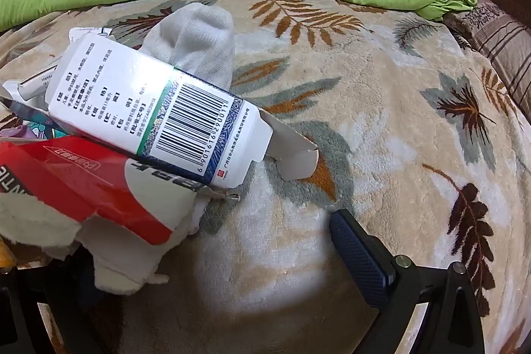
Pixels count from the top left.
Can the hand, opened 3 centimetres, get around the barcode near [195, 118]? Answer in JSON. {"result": true}
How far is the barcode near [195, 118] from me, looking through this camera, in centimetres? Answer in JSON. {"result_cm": 8.3}
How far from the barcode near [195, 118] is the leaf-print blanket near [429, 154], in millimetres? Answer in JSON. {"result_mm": 159}
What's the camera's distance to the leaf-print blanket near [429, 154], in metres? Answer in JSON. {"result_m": 0.122}
